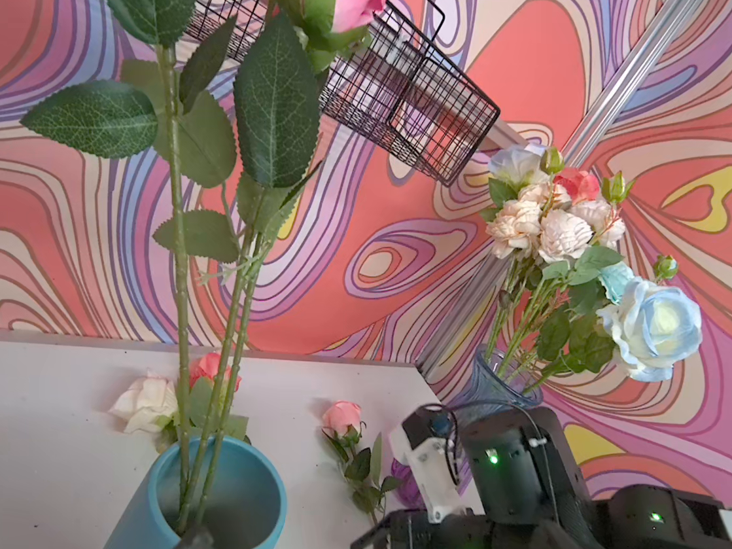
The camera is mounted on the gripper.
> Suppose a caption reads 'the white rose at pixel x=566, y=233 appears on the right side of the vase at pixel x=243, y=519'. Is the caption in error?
No.
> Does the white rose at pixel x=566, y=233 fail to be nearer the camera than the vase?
Yes.
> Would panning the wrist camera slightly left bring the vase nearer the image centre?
Yes.
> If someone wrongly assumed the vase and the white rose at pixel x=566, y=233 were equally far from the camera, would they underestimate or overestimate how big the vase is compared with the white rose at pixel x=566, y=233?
Overestimate.
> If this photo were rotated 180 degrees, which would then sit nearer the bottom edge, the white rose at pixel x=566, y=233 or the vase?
The white rose.
